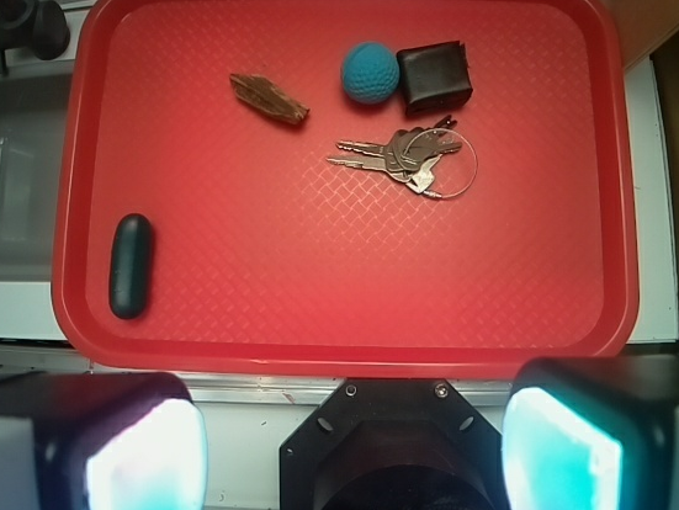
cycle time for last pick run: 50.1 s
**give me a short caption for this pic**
A handful of small items spread out on a red tray, seen from above a robot gripper.

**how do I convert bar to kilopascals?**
Multiply the bar value by 100 to get kilopascals.

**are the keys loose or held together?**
They're held together on a thin wire ring.

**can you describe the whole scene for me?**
A tray with rounded corners sits on a pale surface, holding a textured ball, a dark blocky item, a brown wood-like piece, a bunch of keys and a dark rounded bar. Most of the items are in the upper half, with the bar off on the left. Parts of the gripper show along the bottom edge, with bright glare on both sides.

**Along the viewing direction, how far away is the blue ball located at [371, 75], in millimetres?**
268mm

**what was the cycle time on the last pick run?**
50.1 s

